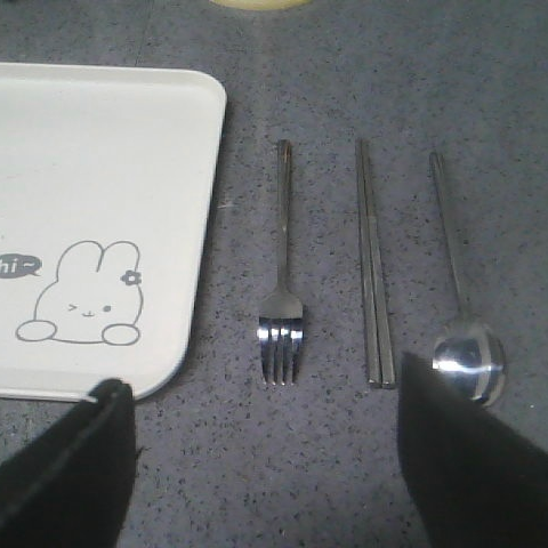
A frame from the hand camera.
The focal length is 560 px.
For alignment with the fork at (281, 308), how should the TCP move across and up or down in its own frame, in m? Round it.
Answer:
0.01 m right, 0.07 m down
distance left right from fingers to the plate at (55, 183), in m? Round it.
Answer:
0.14 m left
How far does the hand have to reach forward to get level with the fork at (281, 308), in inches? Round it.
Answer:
7 in
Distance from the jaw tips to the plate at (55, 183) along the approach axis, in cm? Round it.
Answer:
27 cm
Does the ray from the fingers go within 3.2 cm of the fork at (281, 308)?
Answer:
nope
